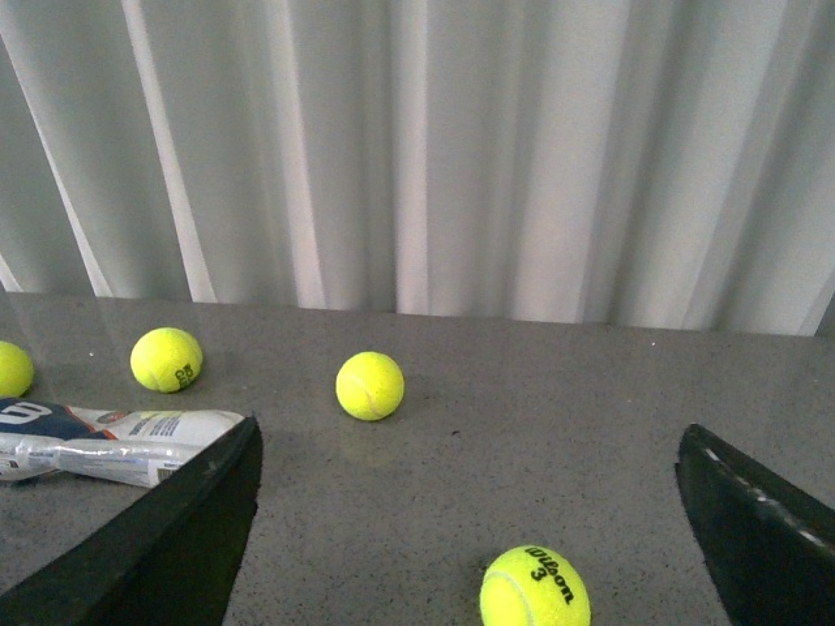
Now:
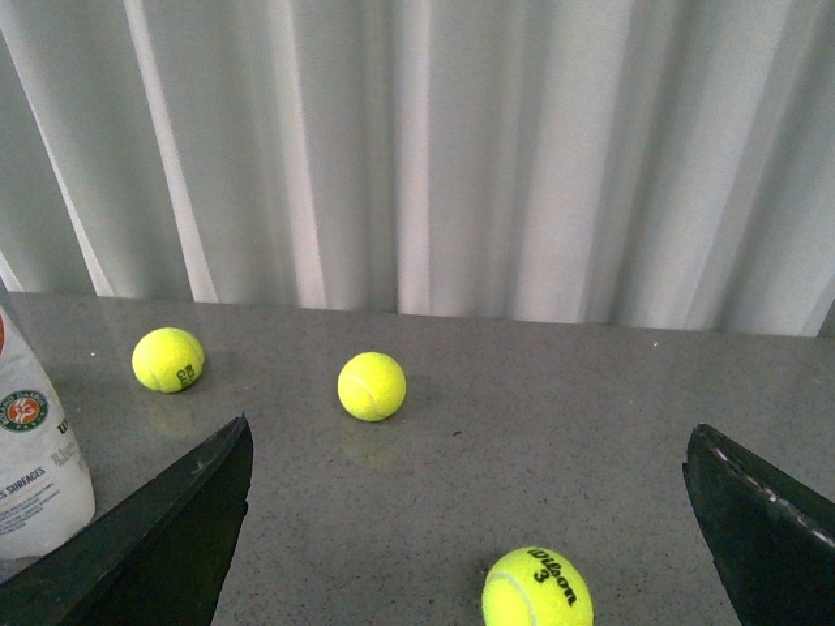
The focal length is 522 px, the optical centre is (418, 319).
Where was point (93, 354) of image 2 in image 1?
[91, 354]
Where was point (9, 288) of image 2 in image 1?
[8, 289]
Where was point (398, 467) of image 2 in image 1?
[396, 466]
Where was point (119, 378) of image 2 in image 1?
[117, 378]
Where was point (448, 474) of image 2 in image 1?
[446, 473]
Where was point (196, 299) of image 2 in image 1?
[194, 299]
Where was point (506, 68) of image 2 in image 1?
[504, 68]
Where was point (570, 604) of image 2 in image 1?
[568, 602]
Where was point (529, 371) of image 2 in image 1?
[527, 370]
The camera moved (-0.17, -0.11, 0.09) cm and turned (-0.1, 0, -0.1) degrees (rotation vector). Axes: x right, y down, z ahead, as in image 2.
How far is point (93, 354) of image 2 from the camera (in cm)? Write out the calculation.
Match in image 1: (91, 354)
Lens distortion: small
Without the rotation = (91, 354) rotated by (0.1, 0, 0.1) degrees = (91, 353)
Parallax in x = 91 - 93 = -2 px, too small to triangulate
Estimated depth ~ 62.3 cm
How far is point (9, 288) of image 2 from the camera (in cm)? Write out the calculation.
Match in image 1: (8, 289)
Lens distortion: small
Without the rotation = (8, 289) rotated by (0.1, 0, 0.1) degrees = (8, 287)
Parallax in x = 8 - 9 = -1 px, too small to triangulate
Estimated depth ~ 77.0 cm
